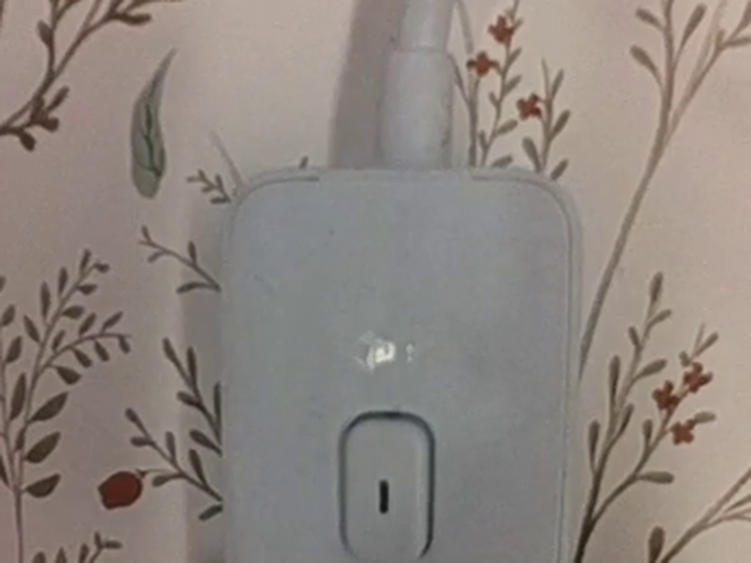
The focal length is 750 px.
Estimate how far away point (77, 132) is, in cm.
11.9
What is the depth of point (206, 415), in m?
0.119
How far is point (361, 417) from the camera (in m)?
0.086
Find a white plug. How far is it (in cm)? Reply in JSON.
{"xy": [402, 306], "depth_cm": 8.5}
